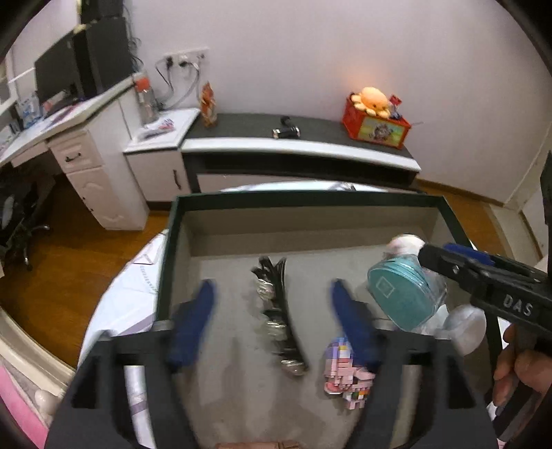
Query: Tell me how far into the scene the surface at <401, 231> sits, measured from the camera. I need it in centimetres. Reply in plain English.
Result: The surface at <401, 231> sits about 21.2 cm away.
Query: Tell me how far into the scene the surface at <325, 278> sits, measured from the camera. I need it in centimetres. Reply in plain English.
Result: The surface at <325, 278> sits about 18.2 cm away.
Query: Tell me how far into the scene the surface at <380, 342> sits, measured from the camera. I need it in centimetres. Reply in plain English.
Result: The surface at <380, 342> sits about 6.5 cm away.
Query: Tell me how far into the scene the surface at <358, 200> sits, measured from the camera. I need it in centimetres. Reply in plain English.
Result: The surface at <358, 200> sits about 18.2 cm away.
